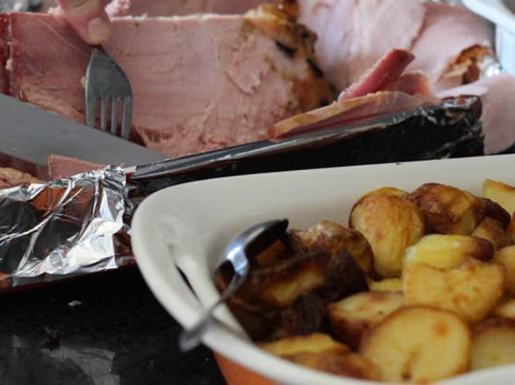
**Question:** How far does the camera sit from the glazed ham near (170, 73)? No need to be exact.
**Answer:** 93 cm

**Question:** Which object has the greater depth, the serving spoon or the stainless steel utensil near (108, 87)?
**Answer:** the stainless steel utensil

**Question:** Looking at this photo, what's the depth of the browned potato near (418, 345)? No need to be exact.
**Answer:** 65 cm

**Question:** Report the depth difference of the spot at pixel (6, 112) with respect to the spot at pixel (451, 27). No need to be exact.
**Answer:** -14 cm

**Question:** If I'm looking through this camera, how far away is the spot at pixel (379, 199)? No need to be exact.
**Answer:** 73 cm

